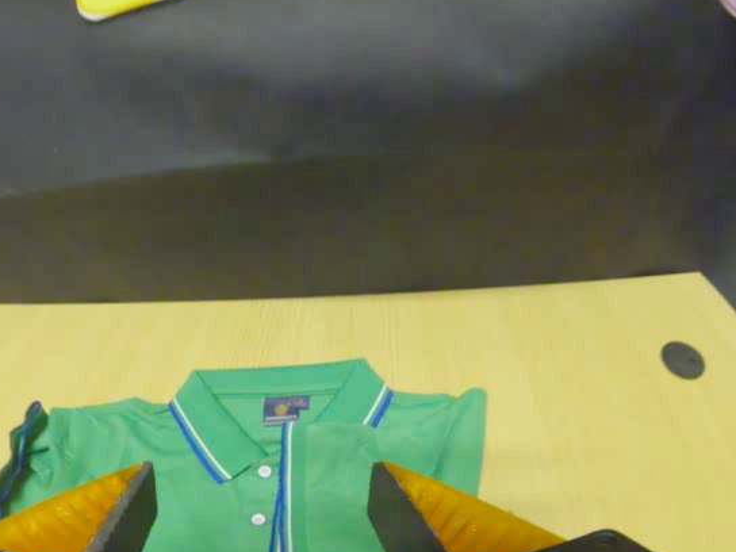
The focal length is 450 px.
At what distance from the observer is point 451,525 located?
10.1cm

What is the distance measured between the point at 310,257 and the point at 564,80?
294mm

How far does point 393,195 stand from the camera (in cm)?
36.0

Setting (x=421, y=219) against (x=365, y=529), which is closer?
(x=365, y=529)

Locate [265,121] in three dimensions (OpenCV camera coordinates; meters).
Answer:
(-0.073, -0.136, 0.309)

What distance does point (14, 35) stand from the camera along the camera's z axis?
9.38 inches

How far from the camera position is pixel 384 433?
0.976ft

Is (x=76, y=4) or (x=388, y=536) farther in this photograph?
(x=76, y=4)

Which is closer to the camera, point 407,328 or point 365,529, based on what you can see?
point 365,529

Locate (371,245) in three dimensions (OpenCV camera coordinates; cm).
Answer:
(0.4, -3.2, 40.1)

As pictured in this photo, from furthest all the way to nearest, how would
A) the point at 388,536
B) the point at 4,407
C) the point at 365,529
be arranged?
1. the point at 4,407
2. the point at 365,529
3. the point at 388,536

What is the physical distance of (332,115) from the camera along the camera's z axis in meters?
0.308

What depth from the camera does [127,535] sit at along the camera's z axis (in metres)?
0.092

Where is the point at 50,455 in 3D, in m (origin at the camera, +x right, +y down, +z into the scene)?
(-0.240, 0.164, 0.245)

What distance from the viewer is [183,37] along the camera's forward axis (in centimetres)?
26.6

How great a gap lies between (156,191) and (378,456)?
30.8 centimetres

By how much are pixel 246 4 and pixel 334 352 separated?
33.7cm

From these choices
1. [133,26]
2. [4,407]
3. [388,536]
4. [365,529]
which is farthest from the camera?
[4,407]

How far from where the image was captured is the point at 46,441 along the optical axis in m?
0.255

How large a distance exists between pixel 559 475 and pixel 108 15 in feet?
1.740

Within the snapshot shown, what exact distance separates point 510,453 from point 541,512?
59 millimetres

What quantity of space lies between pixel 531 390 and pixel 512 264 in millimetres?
148

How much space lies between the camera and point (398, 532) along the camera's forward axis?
0.369 ft
